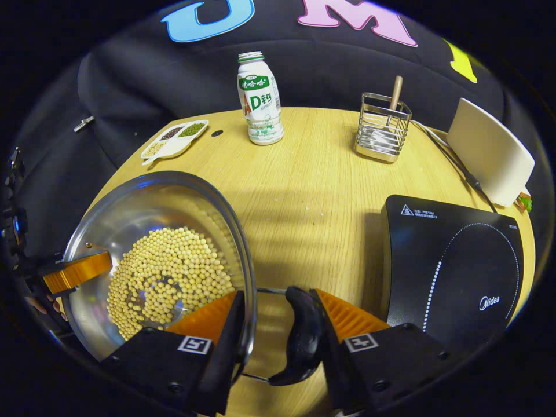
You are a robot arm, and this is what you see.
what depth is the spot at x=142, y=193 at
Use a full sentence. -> From the lens, the spot at x=142, y=193 is about 17.3 cm away.
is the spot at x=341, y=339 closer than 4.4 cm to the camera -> No
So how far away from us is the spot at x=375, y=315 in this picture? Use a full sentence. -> In camera coordinates, the spot at x=375, y=315 has a depth of 13.1 cm.
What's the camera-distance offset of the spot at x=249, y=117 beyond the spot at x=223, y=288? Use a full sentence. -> The depth of the spot at x=249, y=117 exceeds that of the spot at x=223, y=288 by 12.6 cm.
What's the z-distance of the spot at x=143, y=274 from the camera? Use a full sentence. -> The z-distance from the camera to the spot at x=143, y=274 is 16.3 cm.
